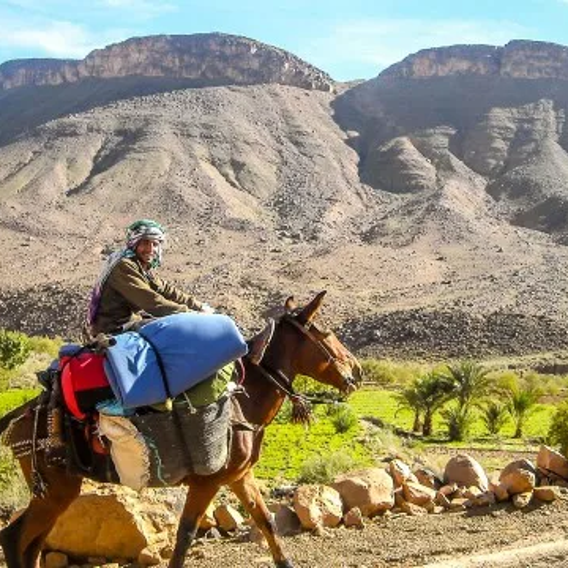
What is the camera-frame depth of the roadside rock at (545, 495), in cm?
1005.5
